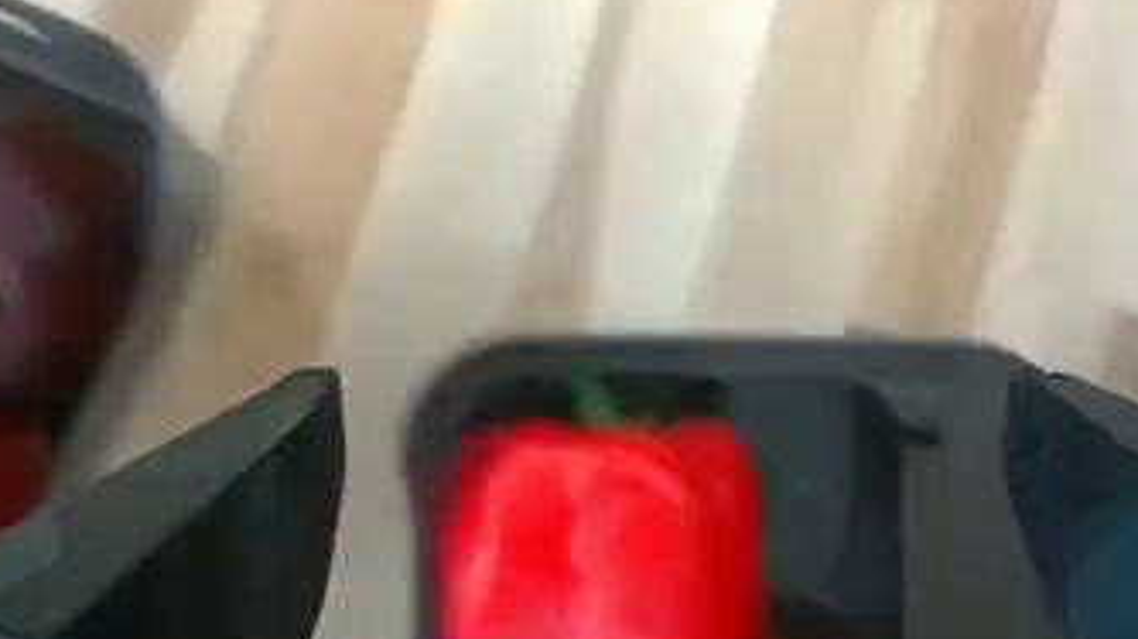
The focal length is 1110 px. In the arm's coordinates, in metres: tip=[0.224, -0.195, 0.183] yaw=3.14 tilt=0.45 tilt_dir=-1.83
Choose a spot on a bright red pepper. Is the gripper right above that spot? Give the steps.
Bright red pepper: at (606, 517)
Spot straight below the gripper: (535, 357)
Offset right in the picture ~ 0.009 m
Offset up in the picture ~ -0.031 m
Picture right, in the arm's axes = (cos(yaw), sin(yaw)) = (cos(3.14), sin(3.14)) = (-1.000, 0.002)
Picture up, in the arm's axes = (-sin(yaw), cos(yaw)) = (-0.002, -1.000)
Move = offset right * picture right + offset up * picture up = 0.009 * (-1.000, 0.002) + (-0.031) * (-0.002, -1.000) = (-0.009, 0.031) m
Target = tip + move = (0.224, -0.195) + (-0.009, 0.031) = (0.215, -0.164) m
Length of the move = sqrt((-0.009)**2 + 0.031**2) = 0.032 m
Lined up (within 0.02 m)? 0.032 >= 0.02, so no
